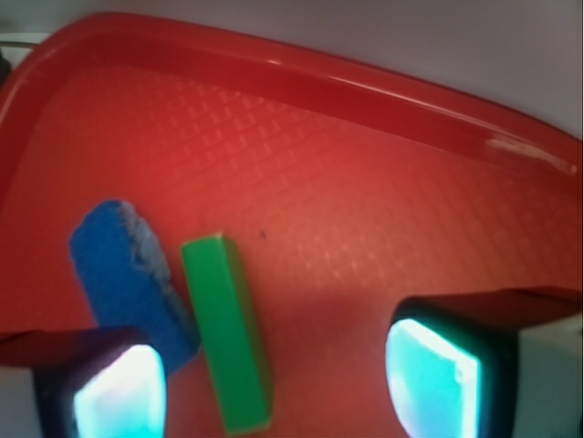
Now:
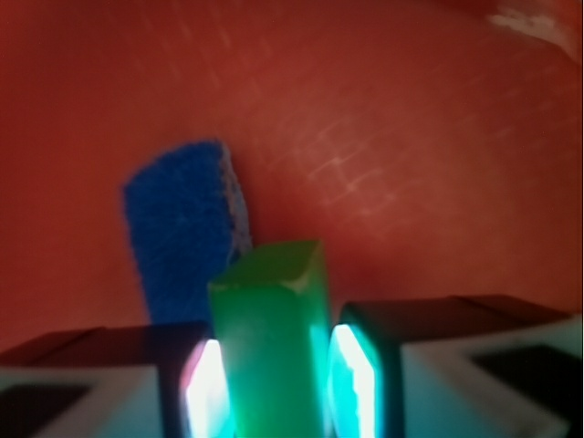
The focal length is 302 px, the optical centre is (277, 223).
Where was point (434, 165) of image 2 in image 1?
[443, 245]
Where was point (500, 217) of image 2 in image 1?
[496, 289]
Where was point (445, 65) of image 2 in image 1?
[449, 172]
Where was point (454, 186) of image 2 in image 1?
[459, 262]
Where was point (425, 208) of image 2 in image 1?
[437, 278]
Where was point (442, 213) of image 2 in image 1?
[450, 284]
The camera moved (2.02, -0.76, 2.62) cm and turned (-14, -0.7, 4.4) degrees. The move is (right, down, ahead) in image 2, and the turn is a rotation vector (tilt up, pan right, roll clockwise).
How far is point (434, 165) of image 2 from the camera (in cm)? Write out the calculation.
Match in image 1: (443, 245)
Lens distortion: small
With the camera's turn undone = (443, 245) rotated by (14, 0.7, -4.4) degrees = (449, 157)
Disparity in x = 449 − 434 = 15 px
Pixels from centre = 449 − 277 = 172 px
Depth = (focal length × move right − pixels from centre × move ahead) / disparity = (302 × 2.02 − 172 × 2.62) / 15 = (610.04 − 450.64) / 15 = 159.4 / 15 = 10.6 cm
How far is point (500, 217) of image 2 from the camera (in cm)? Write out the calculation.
Match in image 1: (496, 289)
Lens distortion: too large to triangulate
Depth by eye ≈ 10.1 cm
